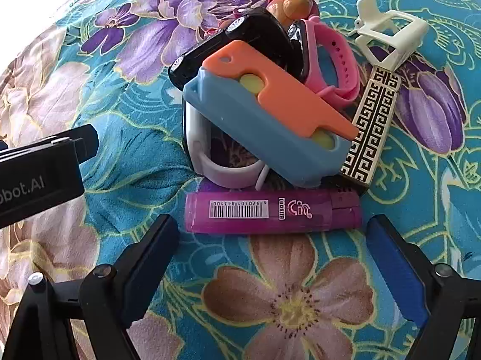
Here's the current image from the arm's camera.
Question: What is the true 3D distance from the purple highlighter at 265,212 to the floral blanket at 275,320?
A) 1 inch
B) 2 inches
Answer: B

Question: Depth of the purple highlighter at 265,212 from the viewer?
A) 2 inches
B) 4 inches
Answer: B

